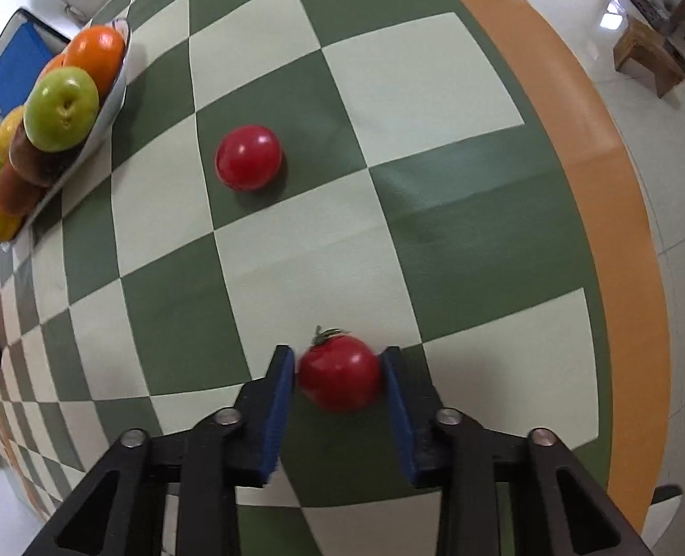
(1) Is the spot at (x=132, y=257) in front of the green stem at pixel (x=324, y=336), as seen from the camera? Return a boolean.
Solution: False
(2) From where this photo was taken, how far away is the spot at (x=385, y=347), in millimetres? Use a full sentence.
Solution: Along the camera's viewing axis, the spot at (x=385, y=347) is 130 mm out.
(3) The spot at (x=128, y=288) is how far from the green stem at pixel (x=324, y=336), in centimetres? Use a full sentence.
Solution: As the crow flies, the green stem at pixel (x=324, y=336) to the spot at (x=128, y=288) is 13.0 cm.
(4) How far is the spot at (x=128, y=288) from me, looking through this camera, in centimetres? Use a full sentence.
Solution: The spot at (x=128, y=288) appears at a camera distance of 16.5 cm.
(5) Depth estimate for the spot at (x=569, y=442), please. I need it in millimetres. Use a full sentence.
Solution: Relative to the camera, the spot at (x=569, y=442) sits at a depth of 108 mm.
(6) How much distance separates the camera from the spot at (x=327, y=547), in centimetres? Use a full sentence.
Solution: The distance between the lens and the spot at (x=327, y=547) is 13.5 cm.
